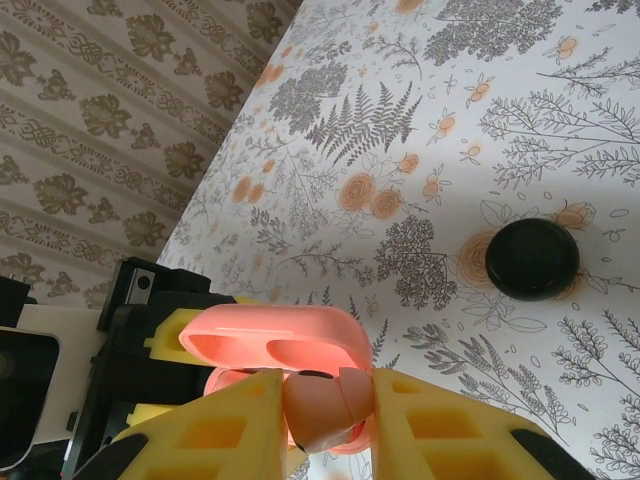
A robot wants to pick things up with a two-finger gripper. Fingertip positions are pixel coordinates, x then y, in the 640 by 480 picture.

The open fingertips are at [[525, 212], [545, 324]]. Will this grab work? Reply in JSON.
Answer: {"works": true}

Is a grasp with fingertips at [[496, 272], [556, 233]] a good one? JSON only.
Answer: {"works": false, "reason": "too_narrow"}

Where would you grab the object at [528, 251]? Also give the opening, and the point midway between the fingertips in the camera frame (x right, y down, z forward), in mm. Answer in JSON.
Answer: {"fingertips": [[485, 301], [587, 223]], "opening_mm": 71, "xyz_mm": [124, 14, 228]}

